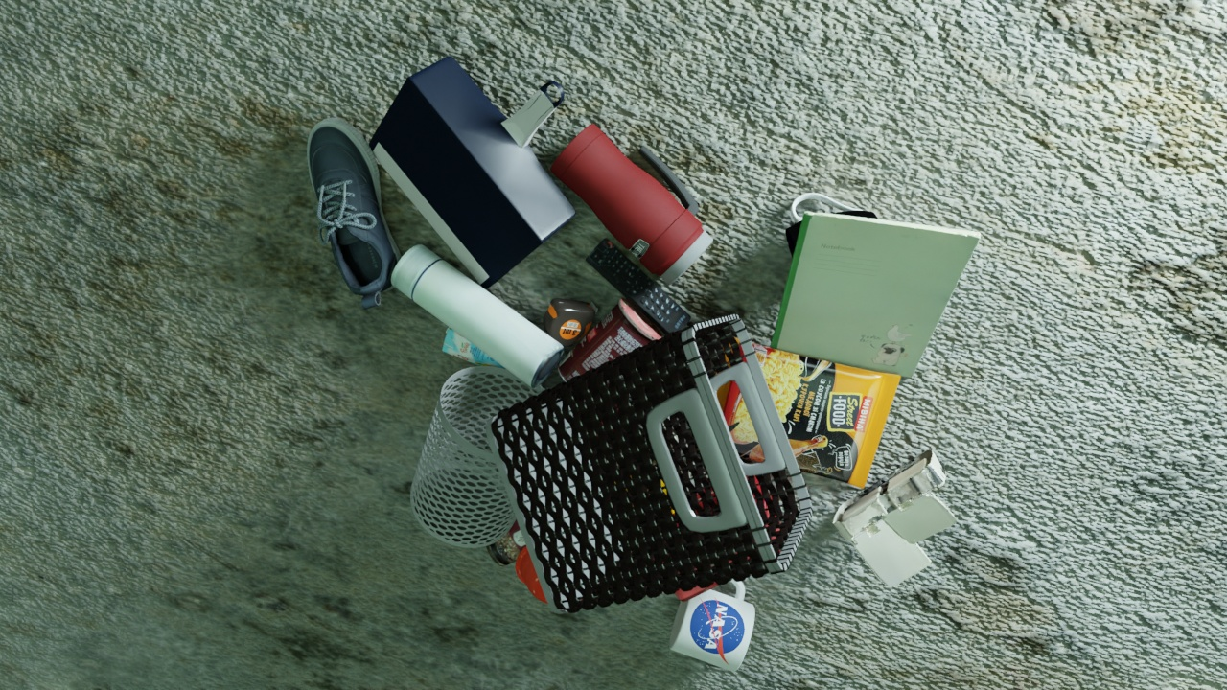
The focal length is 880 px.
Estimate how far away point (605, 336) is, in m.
1.073
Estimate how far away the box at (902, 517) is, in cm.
104.7
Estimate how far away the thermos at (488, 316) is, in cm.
110.1
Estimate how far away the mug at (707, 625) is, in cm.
118.6
